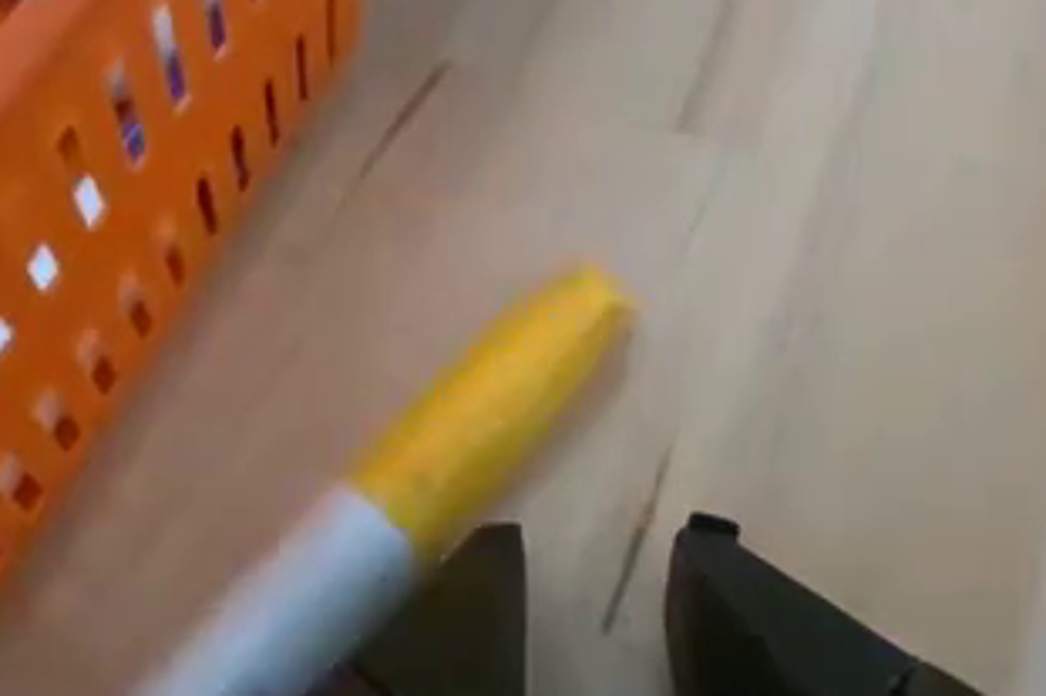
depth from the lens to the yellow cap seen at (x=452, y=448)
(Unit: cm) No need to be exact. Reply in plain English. The distance from the camera to the yellow cap seen at (x=452, y=448) is 11cm.
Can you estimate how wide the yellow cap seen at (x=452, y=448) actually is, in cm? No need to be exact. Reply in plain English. The yellow cap seen at (x=452, y=448) is roughly 1cm across.
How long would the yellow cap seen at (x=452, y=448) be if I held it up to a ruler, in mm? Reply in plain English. At full length, the yellow cap seen at (x=452, y=448) measures close to 35mm.
